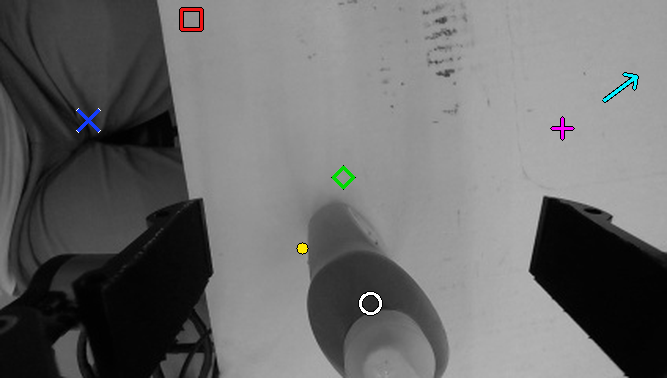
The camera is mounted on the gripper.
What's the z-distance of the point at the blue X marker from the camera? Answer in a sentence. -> From the viewpoint of this photo, the point at the blue X marker is 433 mm away.
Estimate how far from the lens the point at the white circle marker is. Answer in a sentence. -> The range from the camera to the point at the white circle marker is 133 mm.
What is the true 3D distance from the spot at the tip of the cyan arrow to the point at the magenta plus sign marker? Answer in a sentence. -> The estimated distance from the point at the magenta plus sign marker to the spot at the tip of the cyan arrow is 82 mm.
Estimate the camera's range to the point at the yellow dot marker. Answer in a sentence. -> Measured from the camera, the point at the yellow dot marker is 307 mm away.
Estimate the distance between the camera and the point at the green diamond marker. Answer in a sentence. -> In camera coordinates, the point at the green diamond marker has a depth of 305 mm.
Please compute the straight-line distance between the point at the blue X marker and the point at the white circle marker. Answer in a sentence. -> In the real scene, the point at the blue X marker and the point at the white circle marker are separated by 462 mm, point to point.
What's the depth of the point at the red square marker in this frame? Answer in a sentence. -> The depth of the point at the red square marker is 289 mm.
